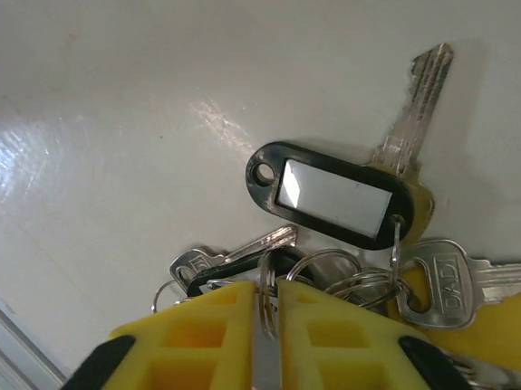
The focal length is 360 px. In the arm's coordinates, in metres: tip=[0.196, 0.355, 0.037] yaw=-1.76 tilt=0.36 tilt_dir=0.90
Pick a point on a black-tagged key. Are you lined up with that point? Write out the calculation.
Black-tagged key: pixel (333, 194)
Going straight down, the gripper lands at: (288, 261)
Gap right in the image ≈ 0.014 m
Gap up in the image ≈ 0.025 m
Image right, in the arm's axes = (cos(yaw), sin(yaw)) = (cos(-1.76), sin(-1.76)) = (-0.188, -0.982)
Image up, in the arm's axes = (-sin(yaw), cos(yaw)) = (0.982, -0.188)
Move = gap right * image right + gap up * image up = 0.014 * (-0.188, -0.982) + 0.025 * (0.982, -0.188) = (0.022, -0.018) m
Target = tip + move = (0.196, 0.355) + (0.022, -0.018) = (0.218, 0.337) m
Distance to move = sqrt(0.022^2 + (-0.018)^2) = 0.028 m
Lined up (within 0.02 m)? 0.028 >= 0.02, so no
